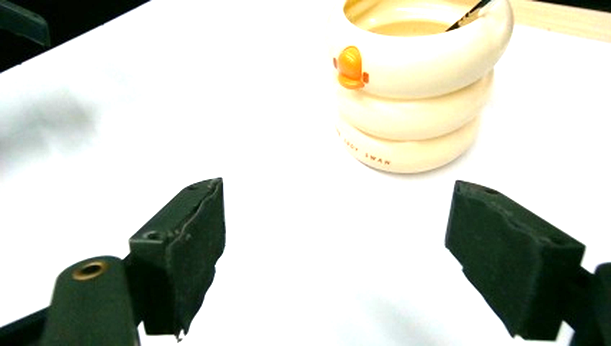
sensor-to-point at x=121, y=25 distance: 478 mm
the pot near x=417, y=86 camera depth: 155 mm
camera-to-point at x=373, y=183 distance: 217 mm
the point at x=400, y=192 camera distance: 210 mm
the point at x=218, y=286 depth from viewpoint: 194 mm
